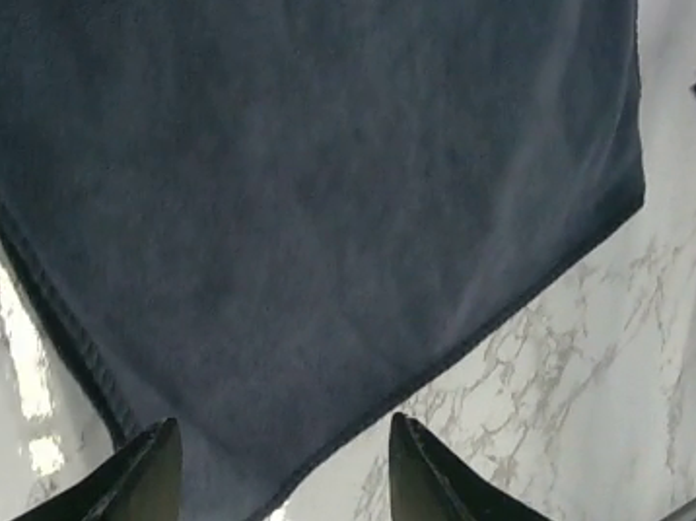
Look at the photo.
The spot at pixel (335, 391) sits 0.293 metres from the camera.
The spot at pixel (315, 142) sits 0.256 metres from the camera.
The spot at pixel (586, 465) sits 0.452 metres from the camera.
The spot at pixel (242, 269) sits 0.250 metres from the camera.
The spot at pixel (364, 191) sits 0.275 metres from the camera.
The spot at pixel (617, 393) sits 0.451 metres from the camera.
